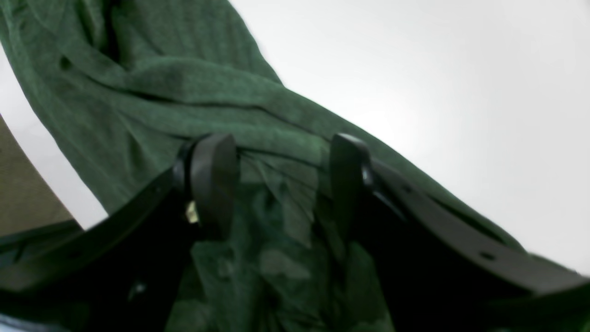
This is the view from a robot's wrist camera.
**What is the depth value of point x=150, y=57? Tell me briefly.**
Measured from the camera, point x=150, y=57 is 14.3 cm away.

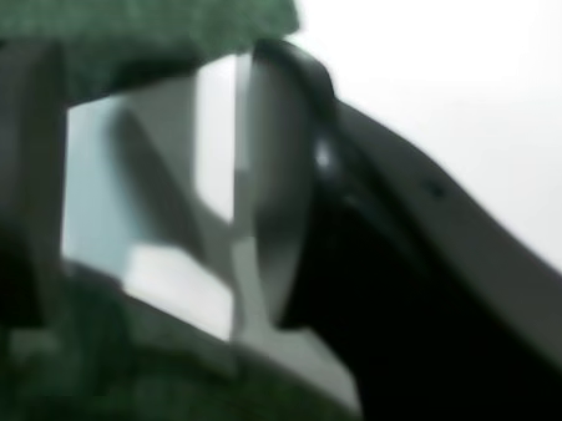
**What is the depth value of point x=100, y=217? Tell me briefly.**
Measured from the camera, point x=100, y=217 is 13.1 cm away.

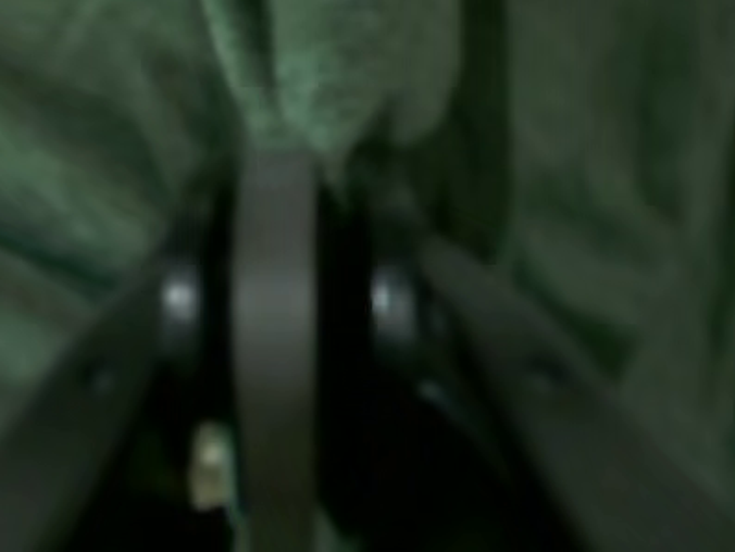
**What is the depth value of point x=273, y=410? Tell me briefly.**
Measured from the camera, point x=273, y=410 is 9.2 cm away.

